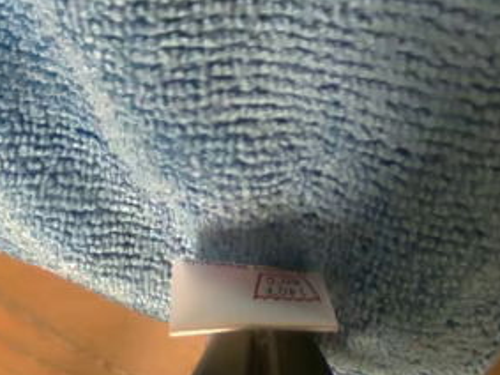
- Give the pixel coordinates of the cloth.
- (227,23)
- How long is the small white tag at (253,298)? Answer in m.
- 0.024 meters
